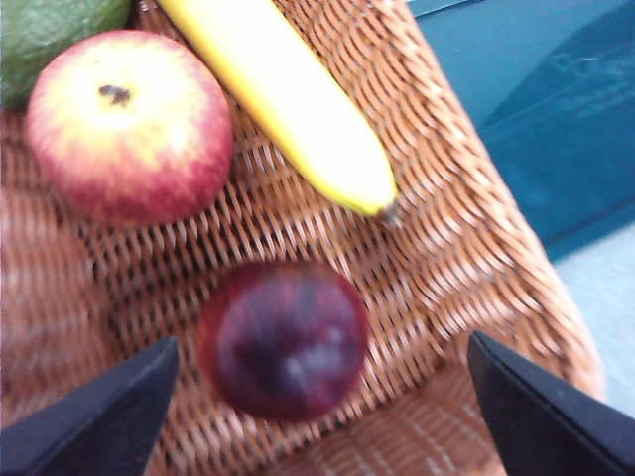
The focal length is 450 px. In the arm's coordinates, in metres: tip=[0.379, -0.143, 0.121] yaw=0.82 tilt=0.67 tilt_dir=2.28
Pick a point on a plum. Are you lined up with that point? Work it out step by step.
Plum: at (283, 338)
Where the gripper would land if it went straight down: (322, 352)
Gap right in the picture: about -0.013 m
Gap up in the picture: about 0.004 m
Picture right, in the arm's axes = (cos(yaw), sin(yaw)) = (cos(0.82), sin(0.82)) = (0.682, 0.731)
Picture up, in the arm's axes = (-sin(yaw), cos(yaw)) = (-0.731, 0.682)
Move = gap right * picture right + gap up * picture up = -0.013 * (0.682, 0.731) + 0.004 * (-0.731, 0.682) = (-0.012, -0.007) m
Target = tip + move = (0.379, -0.143) + (-0.012, -0.007) = (0.367, -0.150) m
Length of the move = sqrt((-0.012)^2 + (-0.007)^2) = 0.014 m
Lined up (within 0.02 m)? 0.014 < 0.02, so yes
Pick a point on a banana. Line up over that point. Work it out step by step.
Banana: at (289, 99)
Where the gripper would land if it went straight down: (322, 352)
Gap right in the picture: about -0.012 m
Gap up in the picture: about 0.102 m
Picture right, in the arm's axes = (cos(yaw), sin(yaw)) = (cos(0.82), sin(0.82)) = (0.682, 0.731)
Picture up, in the arm's axes = (-sin(yaw), cos(yaw)) = (-0.731, 0.682)
Move = gap right * picture right + gap up * picture up = -0.012 * (0.682, 0.731) + 0.102 * (-0.731, 0.682) = (-0.083, 0.061) m
Target = tip + move = (0.379, -0.143) + (-0.083, 0.061) = (0.296, -0.082) m
Length of the move = sqrt((-0.083)^2 + 0.061^2) = 0.103 m
Lined up before the move (within 0.02 m)? 0.103 >= 0.02, so no
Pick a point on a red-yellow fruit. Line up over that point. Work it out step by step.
Red-yellow fruit: at (130, 123)
Where the gripper would land if it went straight down: (322, 352)
Gap right in the picture: about -0.063 m
Gap up in the picture: about 0.072 m
Picture right, in the arm's axes = (cos(yaw), sin(yaw)) = (cos(0.82), sin(0.82)) = (0.682, 0.731)
Picture up, in the arm's axes = (-sin(yaw), cos(yaw)) = (-0.731, 0.682)
Move = gap right * picture right + gap up * picture up = -0.063 * (0.682, 0.731) + 0.072 * (-0.731, 0.682) = (-0.096, 0.003) m
Target = tip + move = (0.379, -0.143) + (-0.096, 0.003) = (0.283, -0.140) m
Length of the move = sqrt((-0.096)^2 + 0.003^2) = 0.096 m
Lined up before the move (within 0.02 m)? 0.096 >= 0.02, so no
